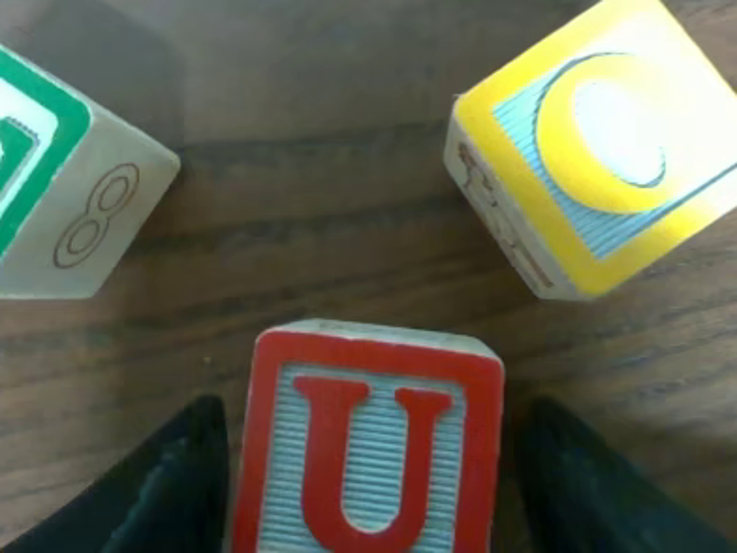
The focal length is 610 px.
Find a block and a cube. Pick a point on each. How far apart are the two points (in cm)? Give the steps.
Block: at (2, 179), depth ≈ 7.9 cm
Cube: at (375, 399), depth ≈ 7.8 cm
Gap in the image plane ≈ 5.6 cm
Depth gap = 7.9 − 7.8 = 0.1 cm
Total distance = √(gap in the image plane² + depth gap²) = √(5.6² + 0.1²) = 5.6 cm
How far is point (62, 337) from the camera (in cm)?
10.6
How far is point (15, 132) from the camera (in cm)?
8.0
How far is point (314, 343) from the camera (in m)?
0.079
